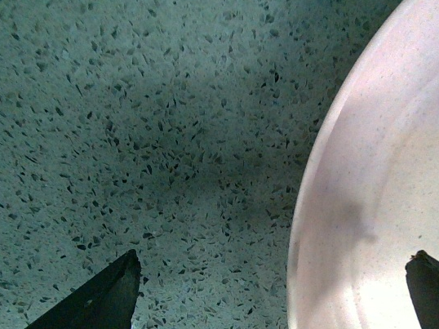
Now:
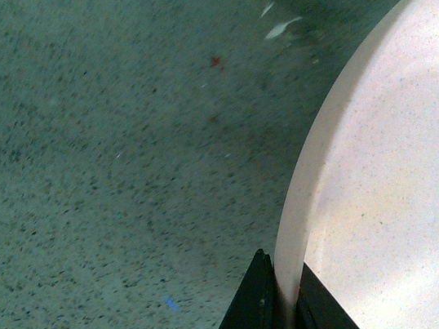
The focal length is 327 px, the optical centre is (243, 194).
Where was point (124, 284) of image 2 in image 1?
[72, 244]
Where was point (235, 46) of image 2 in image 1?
out of view
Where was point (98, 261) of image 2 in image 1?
[18, 204]
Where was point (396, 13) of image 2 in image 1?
moved
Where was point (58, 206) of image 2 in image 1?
out of view
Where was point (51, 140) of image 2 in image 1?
out of view
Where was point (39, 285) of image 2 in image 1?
out of view
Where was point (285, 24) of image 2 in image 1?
out of view
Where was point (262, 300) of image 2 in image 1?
on the gripper
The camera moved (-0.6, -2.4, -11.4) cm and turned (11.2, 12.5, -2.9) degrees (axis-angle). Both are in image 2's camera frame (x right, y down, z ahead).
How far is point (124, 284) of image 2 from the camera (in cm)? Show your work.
In image 1: (72, 244)
Lens distortion: small
Corrected for the turn = (72, 244) rotated by (-11.2, -12.5, 2.9) degrees = (-51, 314)
Shift in x = -51 − 124 = -175 px
Pixels from centre = -51 − 243 = -294 px
Depth = (focal length × move right − pixels from centre × move ahead) / shift = (327 × (-0.6) − (-294) × (-11.4)) / (-175) = (-196.2 − 3351.6) / (-175) = -3547.8 / (-175) = 20.3 cm
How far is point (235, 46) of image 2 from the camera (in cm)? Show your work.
In image 1: out of view, so can't triangulate
Estimated depth ≈ 23.9 cm
